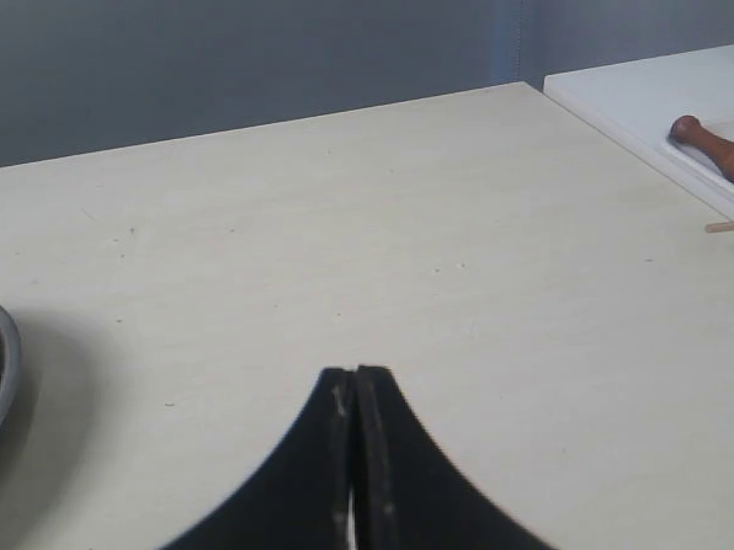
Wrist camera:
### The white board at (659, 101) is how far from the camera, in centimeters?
The white board at (659, 101) sits about 61.0cm away.

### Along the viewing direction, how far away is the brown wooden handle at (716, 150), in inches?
About 19.2in.

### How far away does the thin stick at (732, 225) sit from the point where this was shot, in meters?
The thin stick at (732, 225) sits about 0.410m away.

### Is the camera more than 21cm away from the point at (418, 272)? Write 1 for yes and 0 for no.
1

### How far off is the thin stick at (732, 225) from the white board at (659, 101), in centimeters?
That's roughly 25.0cm.

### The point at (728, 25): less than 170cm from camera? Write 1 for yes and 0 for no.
1

